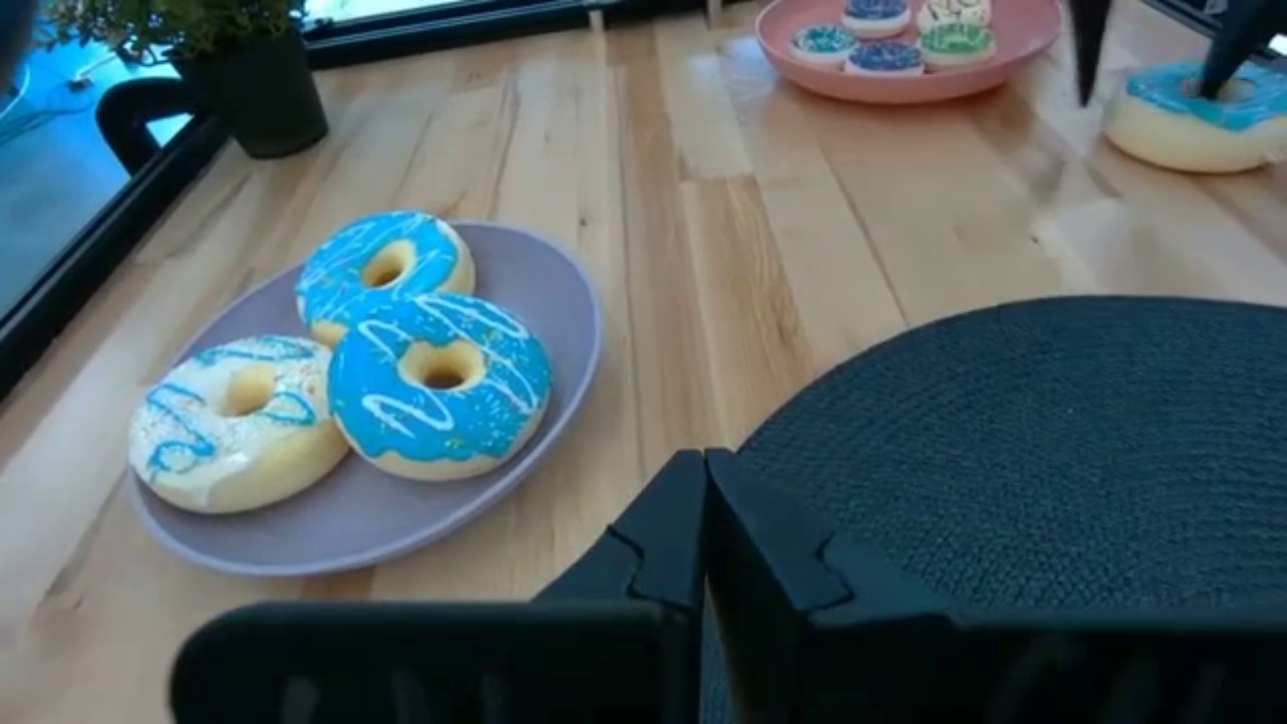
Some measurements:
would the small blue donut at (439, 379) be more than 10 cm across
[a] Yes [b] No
[b] No
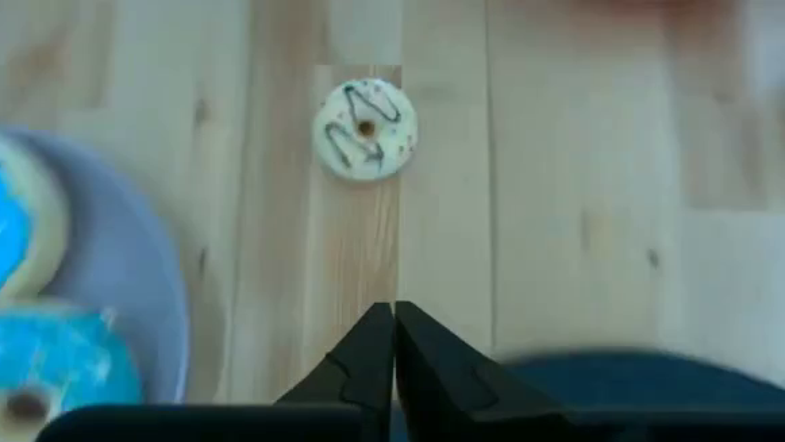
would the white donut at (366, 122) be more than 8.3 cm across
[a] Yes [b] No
[b] No
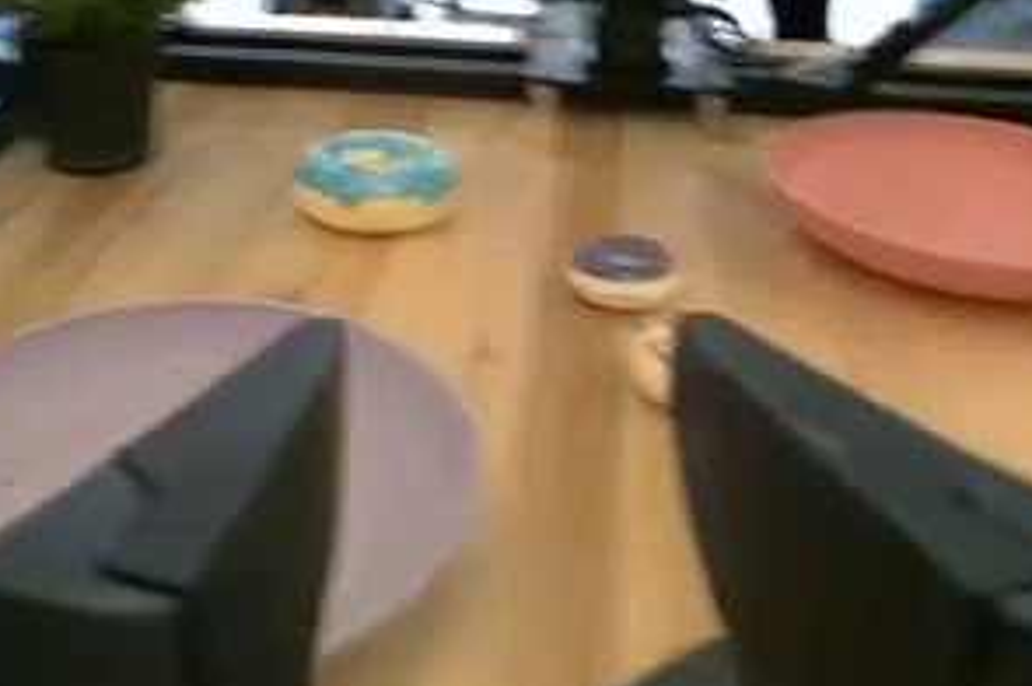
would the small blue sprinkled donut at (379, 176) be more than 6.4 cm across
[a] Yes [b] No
[a] Yes
